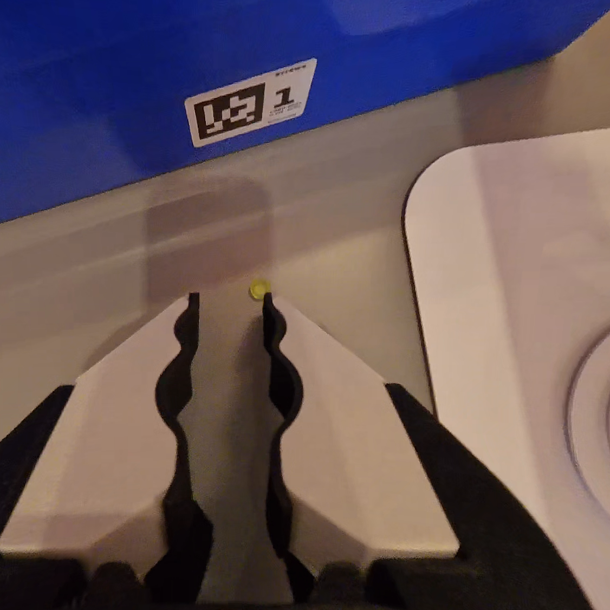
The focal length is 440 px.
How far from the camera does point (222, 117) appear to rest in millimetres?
144

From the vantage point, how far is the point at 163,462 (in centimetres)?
7.0

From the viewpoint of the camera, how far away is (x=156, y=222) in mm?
165

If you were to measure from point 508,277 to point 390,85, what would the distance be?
0.08m

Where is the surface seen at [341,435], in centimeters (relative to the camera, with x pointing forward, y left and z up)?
(8.2, -0.6, -2.5)

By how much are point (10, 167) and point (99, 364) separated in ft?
0.24

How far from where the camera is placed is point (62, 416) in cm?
7.6

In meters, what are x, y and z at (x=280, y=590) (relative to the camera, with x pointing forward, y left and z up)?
(0.148, 0.009, -0.102)

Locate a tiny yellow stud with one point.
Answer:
(259, 288)

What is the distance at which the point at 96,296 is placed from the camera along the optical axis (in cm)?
15.6

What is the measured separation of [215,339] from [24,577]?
113 millimetres

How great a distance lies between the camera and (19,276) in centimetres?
15.2

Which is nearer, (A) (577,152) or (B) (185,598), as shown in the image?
(B) (185,598)

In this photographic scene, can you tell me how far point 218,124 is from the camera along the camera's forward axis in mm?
146

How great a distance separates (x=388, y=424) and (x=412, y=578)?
3.0 centimetres

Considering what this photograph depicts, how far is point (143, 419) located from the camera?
3.09 inches
